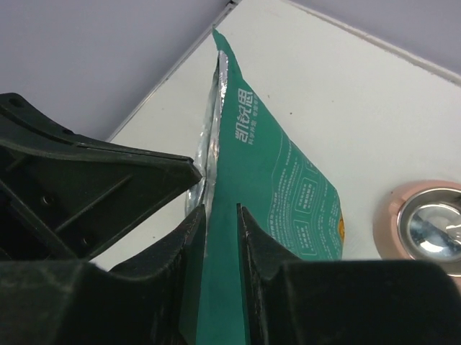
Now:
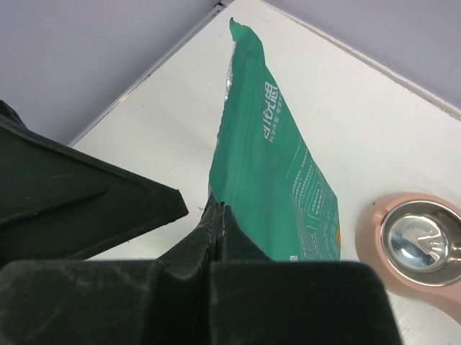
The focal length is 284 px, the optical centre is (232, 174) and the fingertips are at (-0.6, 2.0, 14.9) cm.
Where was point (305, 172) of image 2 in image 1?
[290, 170]
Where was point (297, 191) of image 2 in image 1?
[283, 188]
